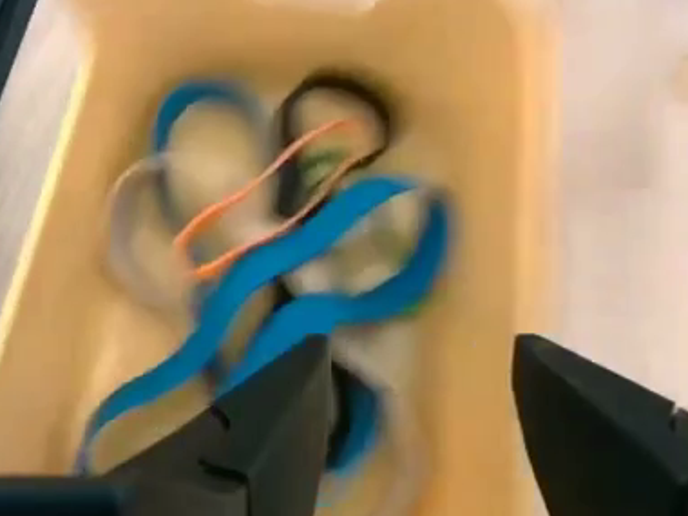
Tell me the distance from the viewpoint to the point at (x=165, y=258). roughly 8.5 inches
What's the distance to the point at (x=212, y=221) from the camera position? roughly 8.0 inches
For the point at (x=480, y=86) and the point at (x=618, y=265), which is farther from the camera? the point at (x=618, y=265)
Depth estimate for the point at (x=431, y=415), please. roughly 8.3 inches
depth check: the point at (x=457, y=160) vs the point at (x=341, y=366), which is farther the point at (x=457, y=160)
